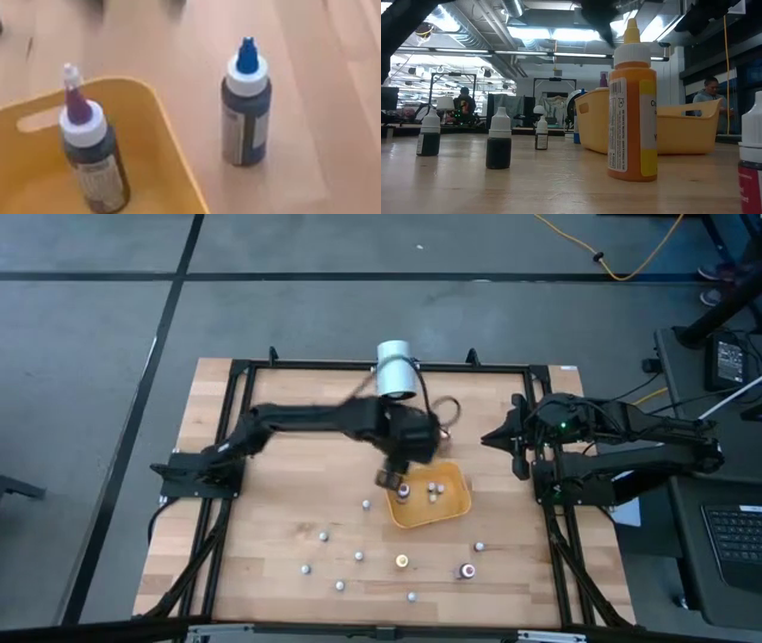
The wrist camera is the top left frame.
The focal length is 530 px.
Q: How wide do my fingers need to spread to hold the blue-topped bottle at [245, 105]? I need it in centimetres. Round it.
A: 3 centimetres
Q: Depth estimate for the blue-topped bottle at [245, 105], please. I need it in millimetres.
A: 354 millimetres
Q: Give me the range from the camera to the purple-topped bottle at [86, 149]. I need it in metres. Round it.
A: 0.32 metres
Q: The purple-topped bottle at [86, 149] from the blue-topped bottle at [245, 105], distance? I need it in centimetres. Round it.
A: 11 centimetres
